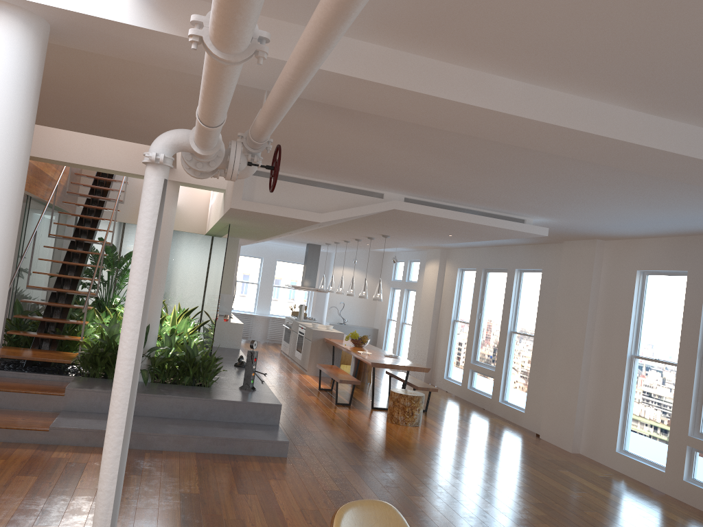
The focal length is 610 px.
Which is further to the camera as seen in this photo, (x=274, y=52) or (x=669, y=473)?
(x=669, y=473)

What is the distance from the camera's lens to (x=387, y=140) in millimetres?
4166

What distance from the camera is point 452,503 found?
5097mm

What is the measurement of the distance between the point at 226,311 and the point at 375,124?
31.8 ft

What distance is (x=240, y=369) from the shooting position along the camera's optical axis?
8.30m

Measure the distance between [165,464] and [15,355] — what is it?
2307 mm

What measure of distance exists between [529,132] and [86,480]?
12.8ft

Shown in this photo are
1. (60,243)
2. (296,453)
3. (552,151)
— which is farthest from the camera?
(60,243)

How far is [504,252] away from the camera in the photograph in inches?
398

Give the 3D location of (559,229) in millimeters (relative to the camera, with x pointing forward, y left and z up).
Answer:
(7310, -2493, 408)

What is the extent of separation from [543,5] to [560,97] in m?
0.91

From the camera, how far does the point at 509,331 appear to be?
31.7 ft

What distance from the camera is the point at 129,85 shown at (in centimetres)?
369

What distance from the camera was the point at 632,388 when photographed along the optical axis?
7057 millimetres

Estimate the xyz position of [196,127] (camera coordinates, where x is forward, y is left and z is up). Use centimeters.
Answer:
(251, 64, 56)

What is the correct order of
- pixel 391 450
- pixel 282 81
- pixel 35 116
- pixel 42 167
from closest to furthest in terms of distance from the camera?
pixel 282 81 → pixel 35 116 → pixel 391 450 → pixel 42 167

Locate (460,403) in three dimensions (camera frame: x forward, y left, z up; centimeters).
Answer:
(1027, -184, -236)

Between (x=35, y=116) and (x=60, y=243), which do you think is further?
(x=60, y=243)

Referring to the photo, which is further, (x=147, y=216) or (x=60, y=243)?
(x=60, y=243)

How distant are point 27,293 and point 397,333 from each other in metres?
8.22

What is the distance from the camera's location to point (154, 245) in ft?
9.37

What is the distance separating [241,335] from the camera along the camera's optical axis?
10.5 meters

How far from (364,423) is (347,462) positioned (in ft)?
6.06
